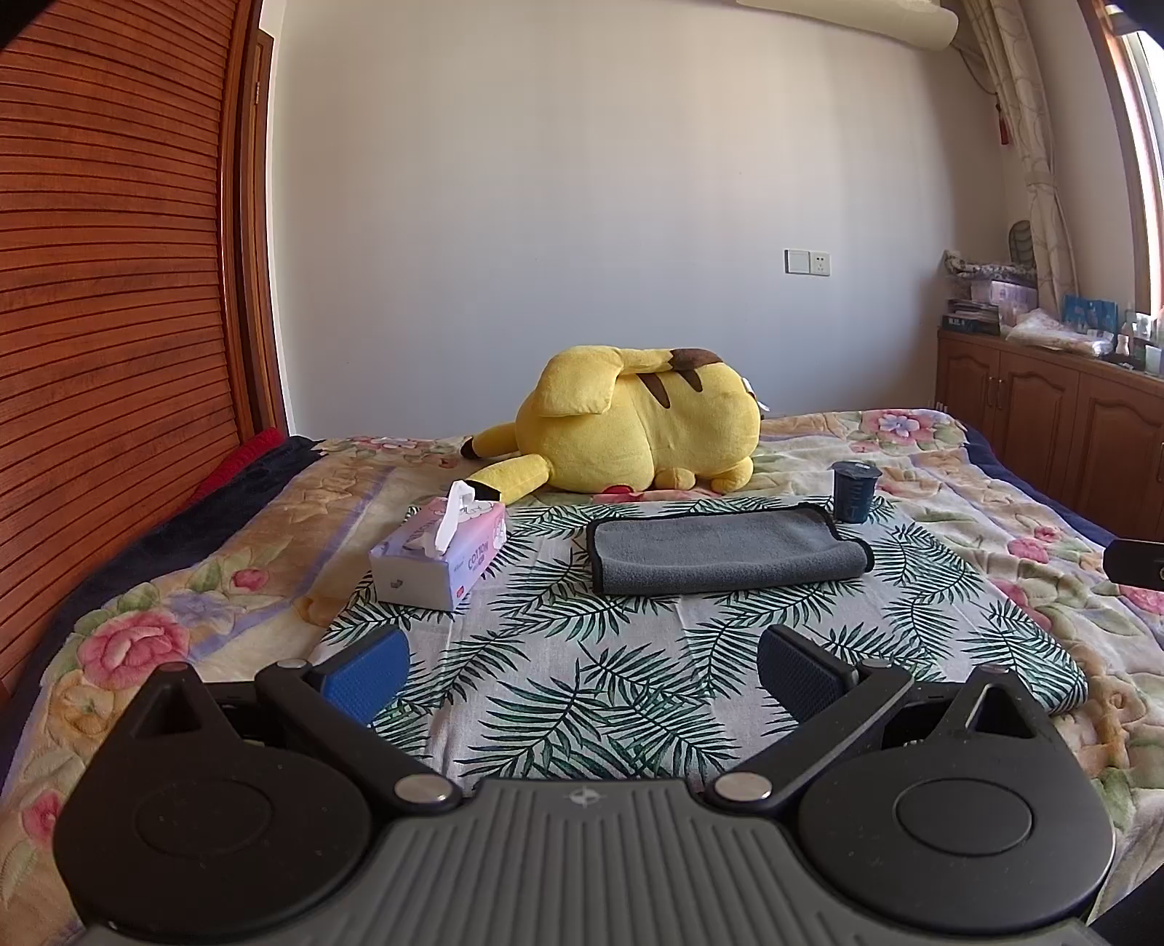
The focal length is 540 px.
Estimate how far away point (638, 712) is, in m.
0.344
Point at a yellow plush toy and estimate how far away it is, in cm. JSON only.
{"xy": [632, 418], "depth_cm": 77.0}
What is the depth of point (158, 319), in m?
0.560
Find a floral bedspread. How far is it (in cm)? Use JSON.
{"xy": [260, 602], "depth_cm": 48.1}
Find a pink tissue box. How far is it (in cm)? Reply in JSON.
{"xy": [406, 576], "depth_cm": 46.4}
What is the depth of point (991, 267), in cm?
132.4
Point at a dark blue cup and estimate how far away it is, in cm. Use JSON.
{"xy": [855, 481], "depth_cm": 59.7}
